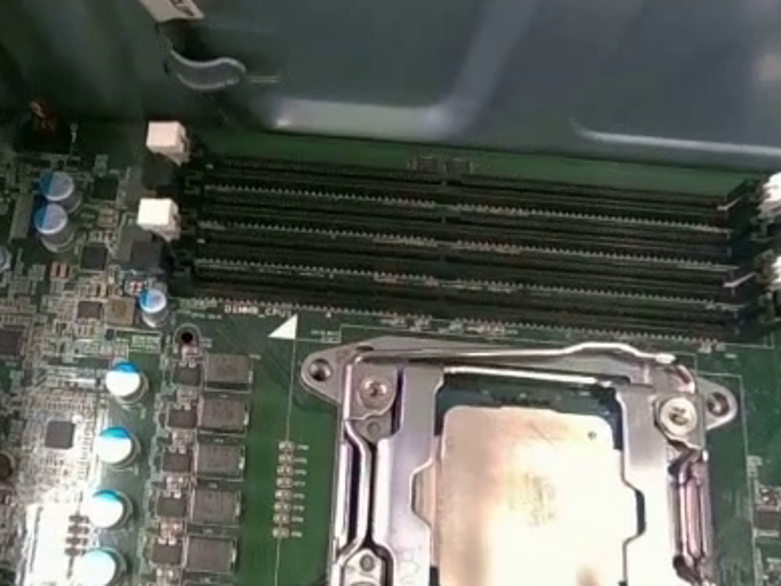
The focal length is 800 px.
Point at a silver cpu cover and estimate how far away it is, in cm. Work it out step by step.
Position in the image: (525, 488)
Edge pixels: (336, 511), (709, 521)
Apparent span = √((709 - 336)² + (521 - 511)²) = 373 px
Actual span ≈ 8.2 cm
Distance from the camera = focal length · actual span / apparent span = 800 · 8.2 / 373 = 17.6 cm
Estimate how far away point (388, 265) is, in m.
0.194
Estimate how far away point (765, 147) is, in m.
0.198
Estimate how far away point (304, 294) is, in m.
0.192
